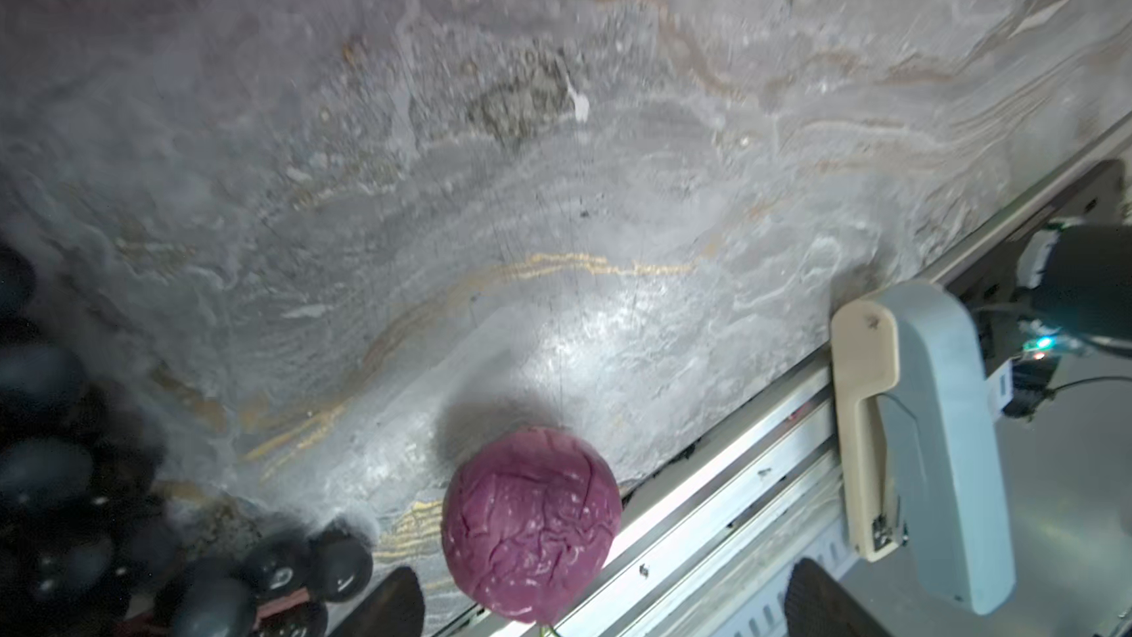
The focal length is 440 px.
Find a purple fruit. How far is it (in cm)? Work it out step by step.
Pixel: (531, 528)
Edges: (450, 481), (605, 561)
Size in the image = √((605 − 450)² + (561 − 481)²) = 174 px
Physical size ≈ 5.3 cm
Distance from the camera = focal length × physical size / size in the image = 440 × 5.3 / 174 = 13.4 cm
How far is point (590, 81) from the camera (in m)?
0.158
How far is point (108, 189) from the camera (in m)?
0.115
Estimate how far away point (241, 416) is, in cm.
13.7
